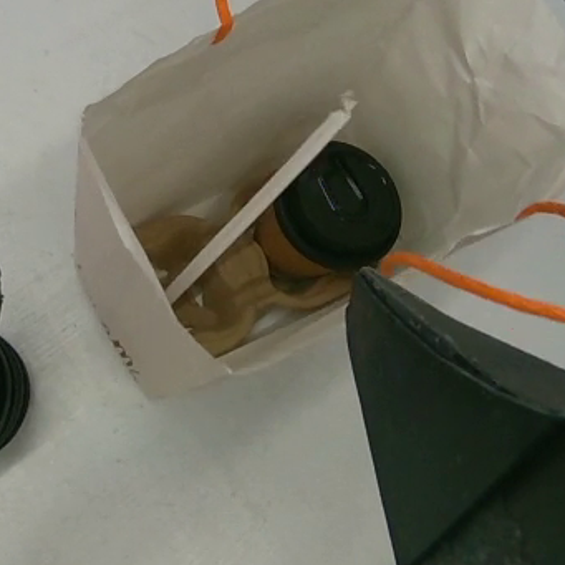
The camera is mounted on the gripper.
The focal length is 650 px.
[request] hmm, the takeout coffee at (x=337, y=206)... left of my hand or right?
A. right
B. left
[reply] A.
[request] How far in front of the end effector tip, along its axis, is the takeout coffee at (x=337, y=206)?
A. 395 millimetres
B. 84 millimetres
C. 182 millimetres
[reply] C.
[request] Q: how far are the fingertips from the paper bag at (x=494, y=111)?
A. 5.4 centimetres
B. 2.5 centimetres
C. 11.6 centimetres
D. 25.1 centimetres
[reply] D.
